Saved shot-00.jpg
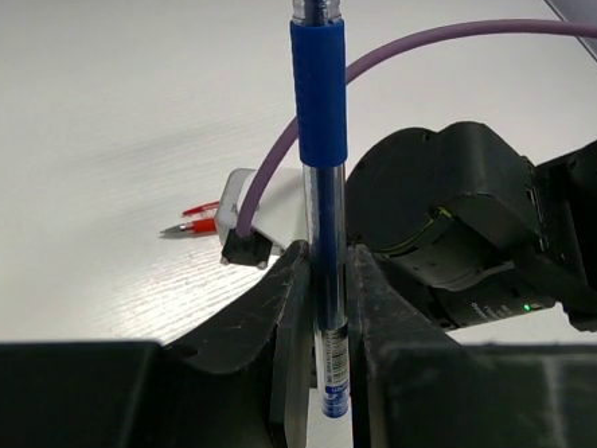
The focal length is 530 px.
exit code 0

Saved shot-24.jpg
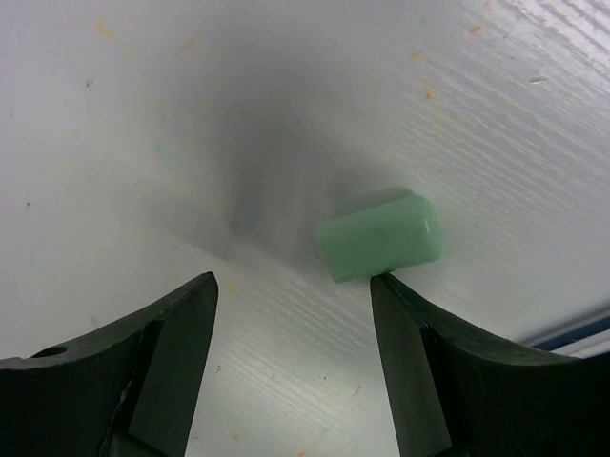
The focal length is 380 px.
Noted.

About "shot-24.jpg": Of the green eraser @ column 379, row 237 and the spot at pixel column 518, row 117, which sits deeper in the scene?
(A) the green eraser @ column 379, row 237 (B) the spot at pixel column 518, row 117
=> (A)
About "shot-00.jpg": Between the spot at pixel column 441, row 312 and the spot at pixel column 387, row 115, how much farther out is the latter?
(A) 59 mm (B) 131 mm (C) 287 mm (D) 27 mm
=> (C)
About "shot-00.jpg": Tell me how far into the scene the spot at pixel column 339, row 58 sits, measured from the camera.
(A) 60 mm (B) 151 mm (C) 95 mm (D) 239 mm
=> (C)
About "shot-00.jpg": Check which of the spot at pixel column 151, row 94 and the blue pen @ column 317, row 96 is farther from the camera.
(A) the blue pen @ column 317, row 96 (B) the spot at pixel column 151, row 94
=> (B)
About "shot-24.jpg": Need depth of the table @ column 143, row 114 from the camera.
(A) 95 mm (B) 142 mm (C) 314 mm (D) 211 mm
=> (B)
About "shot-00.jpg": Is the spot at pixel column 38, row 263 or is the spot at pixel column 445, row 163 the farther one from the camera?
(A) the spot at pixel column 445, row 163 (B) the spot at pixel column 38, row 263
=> (B)
